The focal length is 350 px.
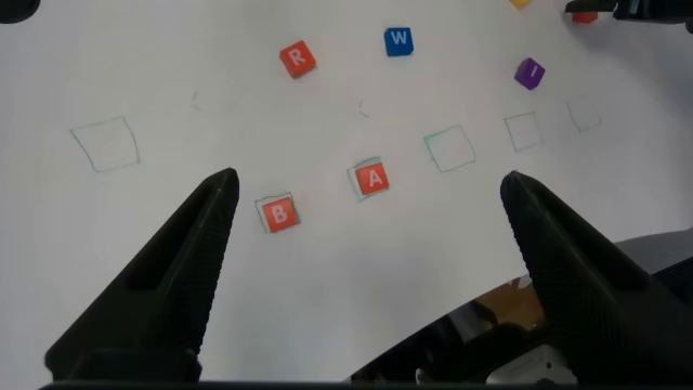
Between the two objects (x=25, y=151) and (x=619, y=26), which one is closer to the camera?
(x=25, y=151)

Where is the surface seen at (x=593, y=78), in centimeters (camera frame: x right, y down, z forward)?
(37.4, -17.0, 51.0)

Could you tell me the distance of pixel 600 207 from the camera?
493 mm

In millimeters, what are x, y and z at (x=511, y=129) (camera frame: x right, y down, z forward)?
(230, -86, 466)

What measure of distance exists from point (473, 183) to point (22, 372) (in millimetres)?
509

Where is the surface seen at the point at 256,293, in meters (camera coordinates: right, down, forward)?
(-0.089, 0.105, 0.370)

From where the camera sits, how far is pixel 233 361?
0.36 meters

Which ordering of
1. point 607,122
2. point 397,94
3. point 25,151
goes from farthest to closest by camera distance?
point 607,122
point 397,94
point 25,151

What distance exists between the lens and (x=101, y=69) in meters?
0.35

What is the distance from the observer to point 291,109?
1.300 ft

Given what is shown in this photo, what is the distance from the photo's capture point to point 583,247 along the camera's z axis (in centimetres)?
9.5

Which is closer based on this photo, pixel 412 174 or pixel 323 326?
pixel 323 326

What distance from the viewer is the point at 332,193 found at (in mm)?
399

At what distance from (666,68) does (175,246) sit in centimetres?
75.3

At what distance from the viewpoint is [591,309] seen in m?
0.08

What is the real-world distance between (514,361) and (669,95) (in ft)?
1.59

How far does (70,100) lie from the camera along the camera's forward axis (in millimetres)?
344

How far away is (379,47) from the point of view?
429 millimetres

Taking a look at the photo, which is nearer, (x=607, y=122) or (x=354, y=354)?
(x=354, y=354)

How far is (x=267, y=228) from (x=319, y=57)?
0.676ft

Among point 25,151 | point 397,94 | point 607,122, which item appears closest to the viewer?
point 25,151

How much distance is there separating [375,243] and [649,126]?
476 millimetres

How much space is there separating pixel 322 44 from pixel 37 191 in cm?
32.9
